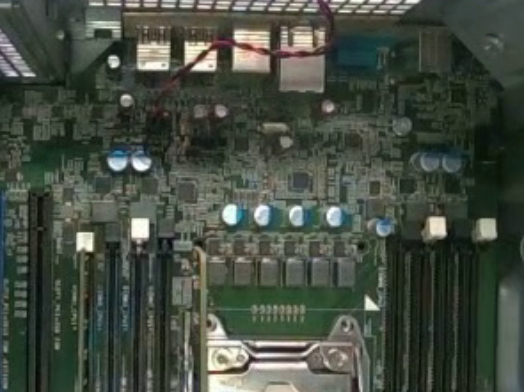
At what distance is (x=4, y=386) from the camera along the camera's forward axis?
268mm

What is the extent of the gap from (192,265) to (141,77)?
7.8cm

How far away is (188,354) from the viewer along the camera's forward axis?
0.277m

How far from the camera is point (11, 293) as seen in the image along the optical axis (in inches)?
10.62

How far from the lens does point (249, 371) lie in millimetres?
281

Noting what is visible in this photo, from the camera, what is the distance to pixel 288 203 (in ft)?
0.952

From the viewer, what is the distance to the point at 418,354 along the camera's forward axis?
297 mm

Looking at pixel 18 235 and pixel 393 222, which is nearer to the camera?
pixel 18 235

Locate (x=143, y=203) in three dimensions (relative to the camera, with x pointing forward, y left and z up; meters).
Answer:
(0.275, 0.047, -0.003)

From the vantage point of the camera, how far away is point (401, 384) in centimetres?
29.5

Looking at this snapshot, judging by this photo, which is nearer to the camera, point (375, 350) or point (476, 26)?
point (476, 26)

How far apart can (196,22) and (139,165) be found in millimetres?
59

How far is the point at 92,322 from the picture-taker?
0.897 feet

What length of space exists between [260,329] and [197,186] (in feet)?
0.206

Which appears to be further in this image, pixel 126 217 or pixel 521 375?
pixel 521 375

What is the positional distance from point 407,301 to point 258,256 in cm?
6.5

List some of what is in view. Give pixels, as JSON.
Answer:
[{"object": "ram", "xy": [203, 309]}]

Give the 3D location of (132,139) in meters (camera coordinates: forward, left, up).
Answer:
(0.279, 0.052, 0.023)
